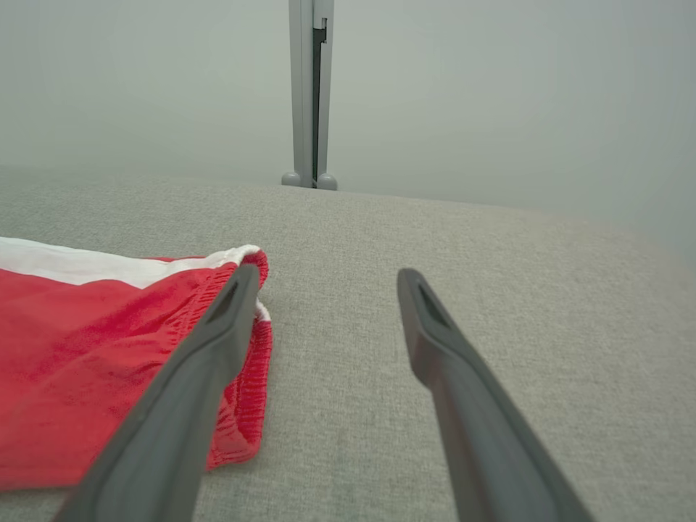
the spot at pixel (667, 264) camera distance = 13.2 in.
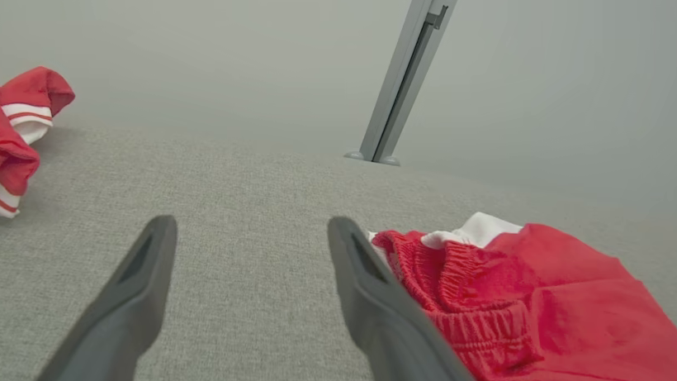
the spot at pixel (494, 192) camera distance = 18.4 in.
